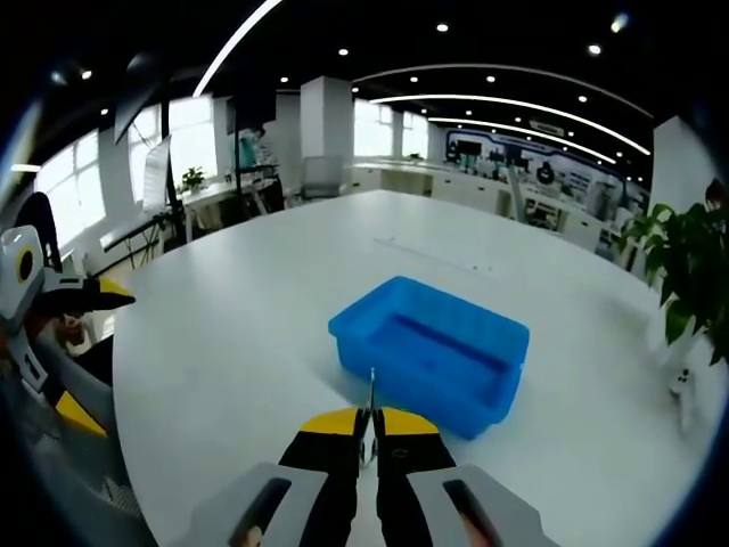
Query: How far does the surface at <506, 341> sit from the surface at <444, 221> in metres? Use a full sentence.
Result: The actual distance between the surface at <444, 221> and the surface at <506, 341> is close to 0.55 m.
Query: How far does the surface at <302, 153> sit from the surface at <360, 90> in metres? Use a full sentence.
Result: The actual distance between the surface at <360, 90> and the surface at <302, 153> is close to 1.86 m.
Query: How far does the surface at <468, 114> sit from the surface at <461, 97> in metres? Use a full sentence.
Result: The actual distance between the surface at <461, 97> and the surface at <468, 114> is close to 1.08 m.
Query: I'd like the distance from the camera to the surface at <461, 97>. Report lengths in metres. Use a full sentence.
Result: The picture puts the surface at <461, 97> at a depth of 3.19 m.
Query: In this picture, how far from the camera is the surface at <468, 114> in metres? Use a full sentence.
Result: From the lens, the surface at <468, 114> is about 4.05 m away.
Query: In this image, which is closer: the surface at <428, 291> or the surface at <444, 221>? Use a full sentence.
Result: In this photo, of the surface at <428, 291> and the surface at <444, 221>, the one closer to the camera is the surface at <428, 291>.
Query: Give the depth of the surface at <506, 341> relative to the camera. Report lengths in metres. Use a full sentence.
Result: Measured from the camera, the surface at <506, 341> is 0.22 m away.
